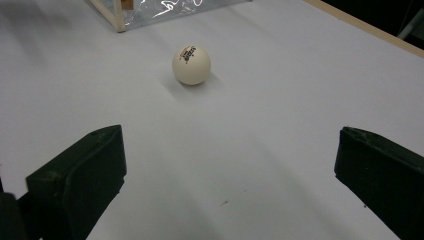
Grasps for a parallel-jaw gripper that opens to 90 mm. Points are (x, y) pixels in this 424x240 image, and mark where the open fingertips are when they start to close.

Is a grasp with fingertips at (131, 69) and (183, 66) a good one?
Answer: No

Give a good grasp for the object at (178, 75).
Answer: [[164, 76], [216, 74]]

